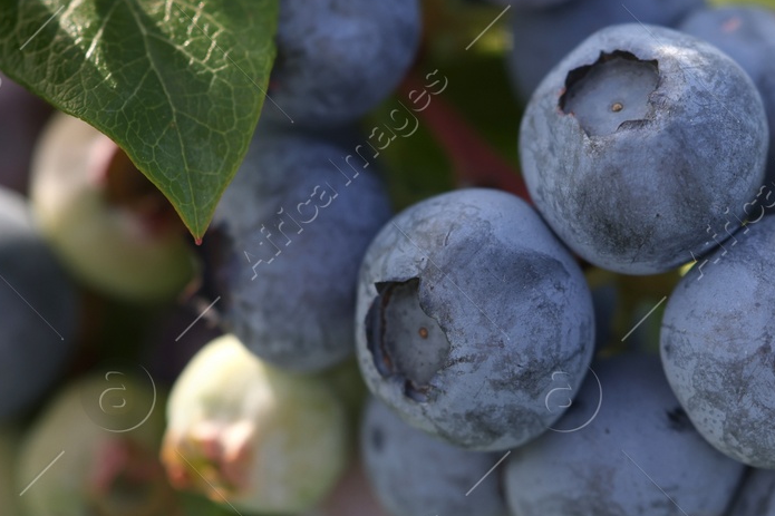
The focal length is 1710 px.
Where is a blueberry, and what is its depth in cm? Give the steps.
Pixel: (474, 320)
Edge pixels: (433, 196), (513, 446)
Span in the image = √((513 - 433)² + (446 - 196)²) = 262 px
True span ≈ 1.5 cm
Depth = focal length × true span / span in the image = 1710 × 1.5 / 262 = 9.8 cm
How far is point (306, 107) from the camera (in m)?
0.110
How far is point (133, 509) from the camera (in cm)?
12.8
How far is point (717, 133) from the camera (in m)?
0.096
